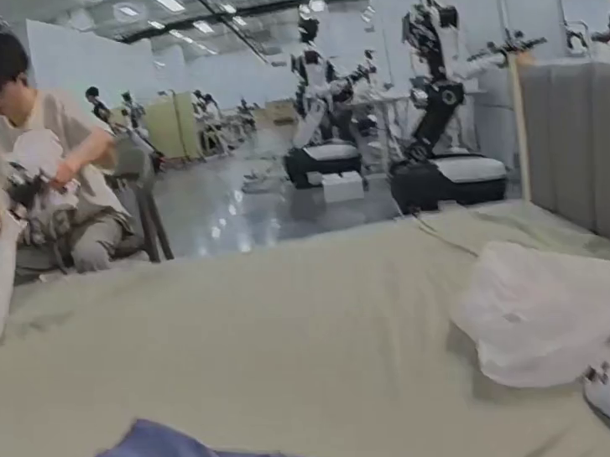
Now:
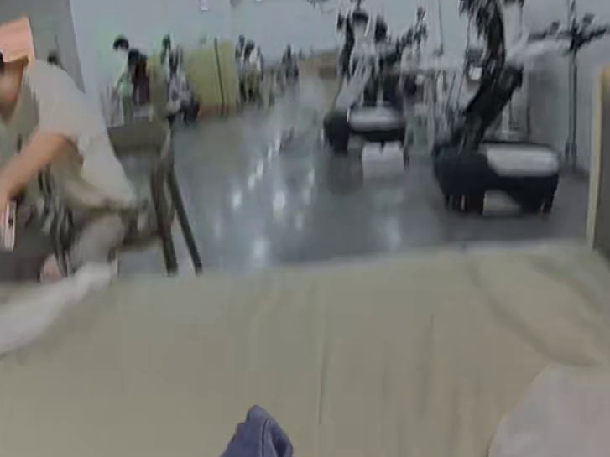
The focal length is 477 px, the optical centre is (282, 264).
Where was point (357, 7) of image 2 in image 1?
[308, 48]
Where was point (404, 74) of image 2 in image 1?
[357, 109]
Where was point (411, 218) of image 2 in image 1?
hidden
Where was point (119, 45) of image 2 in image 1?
[89, 94]
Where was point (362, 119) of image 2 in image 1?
[320, 152]
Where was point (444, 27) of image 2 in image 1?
[391, 62]
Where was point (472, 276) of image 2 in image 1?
[427, 230]
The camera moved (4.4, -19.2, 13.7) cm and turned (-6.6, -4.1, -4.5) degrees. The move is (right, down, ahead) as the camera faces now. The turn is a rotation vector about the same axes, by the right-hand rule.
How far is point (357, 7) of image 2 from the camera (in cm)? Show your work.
In image 1: (308, 48)
Lens distortion: too large to triangulate
Depth by eye ≈ 356.1 cm
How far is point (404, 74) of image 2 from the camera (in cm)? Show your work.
In image 1: (357, 109)
Lens distortion: too large to triangulate
Depth by eye ≈ 375.1 cm
